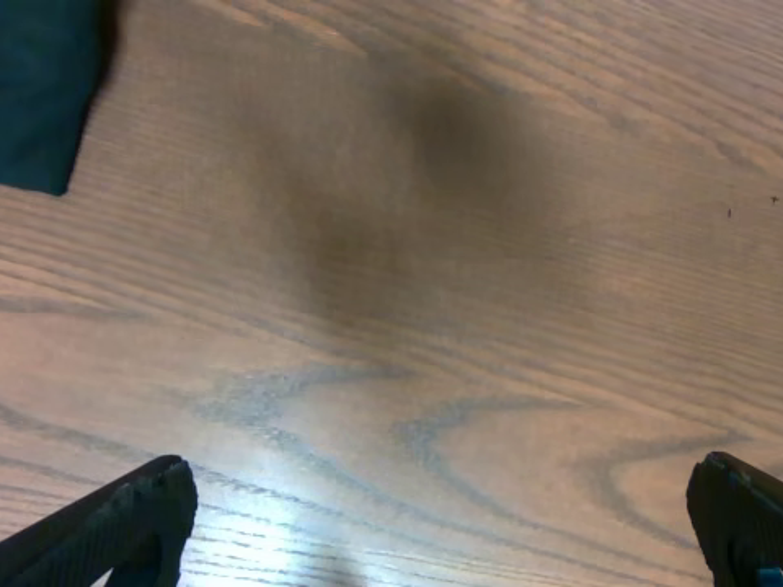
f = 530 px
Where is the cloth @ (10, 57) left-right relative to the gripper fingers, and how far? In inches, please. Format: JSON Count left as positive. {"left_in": 8}
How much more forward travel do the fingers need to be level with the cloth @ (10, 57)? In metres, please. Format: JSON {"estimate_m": 0.21}
